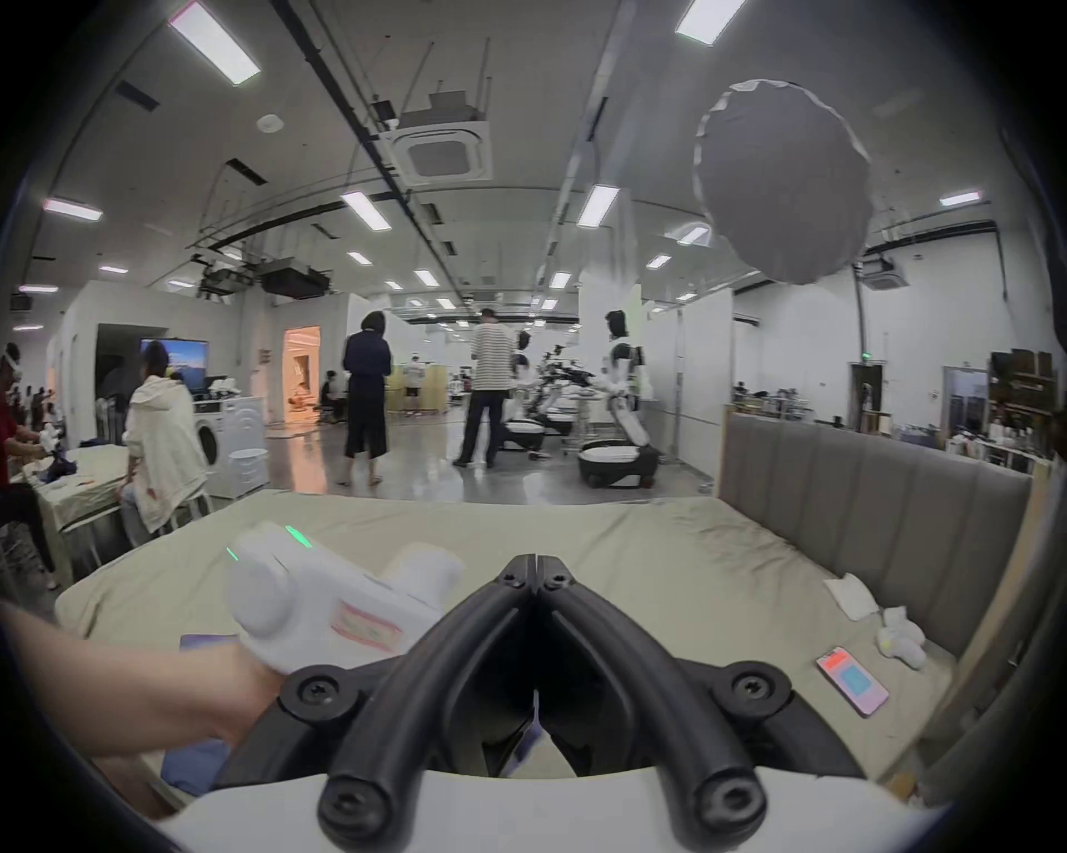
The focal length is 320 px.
<question>What size is the shirt @ (494, 345) along its longest edge?</question>
<answer>Roughly 0.68 m.</answer>
<question>What's the depth of the padded grey headboard in this frame?</question>
<answer>Roughly 0.65 m.</answer>
<question>need width of the shirt @ (494, 345)</question>
<answer>Roughly 0.41 m.</answer>
<question>i need the depth for the shirt @ (494, 345)</question>
<answer>Roughly 3.07 m.</answer>
